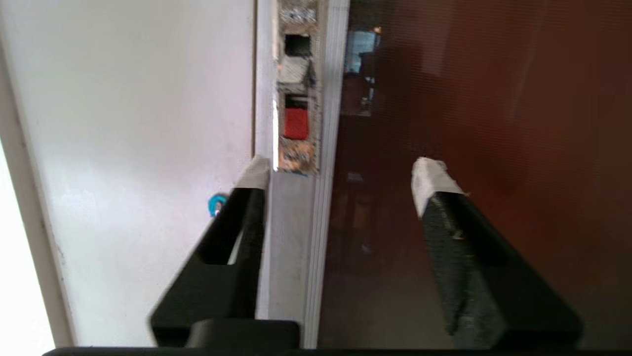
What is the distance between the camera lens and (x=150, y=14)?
0.48 metres

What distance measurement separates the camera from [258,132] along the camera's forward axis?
47.7cm

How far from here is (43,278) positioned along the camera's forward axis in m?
0.75

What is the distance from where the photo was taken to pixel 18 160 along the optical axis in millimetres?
656
